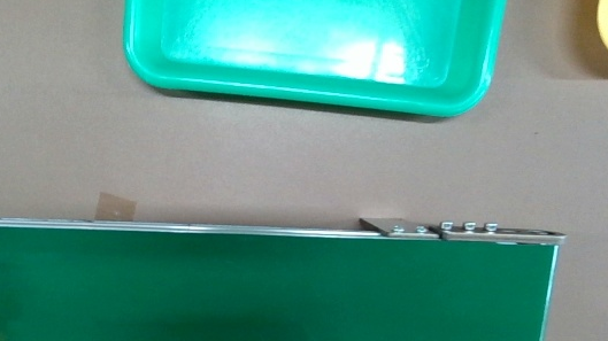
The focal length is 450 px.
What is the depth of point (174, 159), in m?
0.34
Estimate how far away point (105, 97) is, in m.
0.33
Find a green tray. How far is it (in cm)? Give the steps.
Pixel: (389, 32)
Endpoints: (124, 35), (498, 35)
Apparent size = 498 - 124 = 374 px
True size ≈ 25.2 cm
Distance from the camera = focal length * true size / apparent size = 450 * 25.2 / 374 = 30.3 cm
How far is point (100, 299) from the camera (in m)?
0.29
